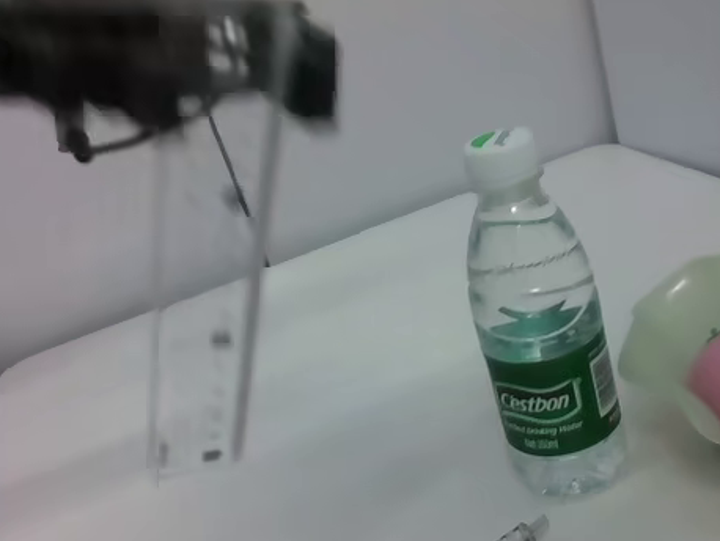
Input: Camera-to-upright bottle range in m? Round it. Digits only.
Output: 0.42
Input: Before I pick it up, is the upright bottle wider than 0.04 m?
Output: yep
